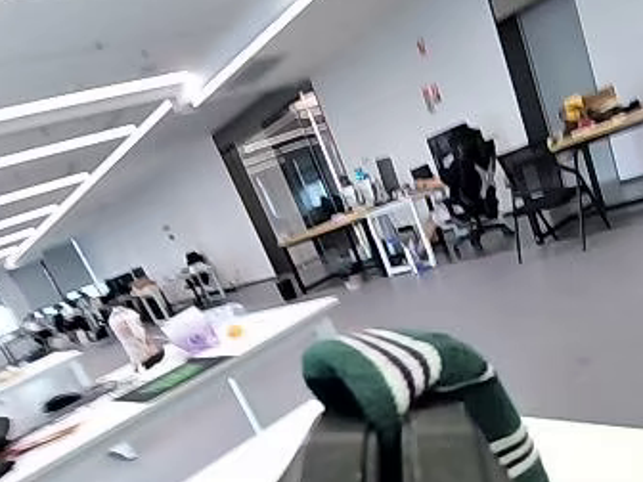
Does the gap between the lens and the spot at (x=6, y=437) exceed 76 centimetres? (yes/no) yes
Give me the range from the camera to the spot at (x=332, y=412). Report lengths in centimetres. around 8.5 centimetres
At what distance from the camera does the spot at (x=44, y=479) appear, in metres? around 1.201 metres
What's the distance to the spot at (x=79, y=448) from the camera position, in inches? around 49.2 inches
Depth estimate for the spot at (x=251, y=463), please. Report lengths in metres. around 0.773 metres
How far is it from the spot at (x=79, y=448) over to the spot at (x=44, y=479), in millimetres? around 82 millimetres
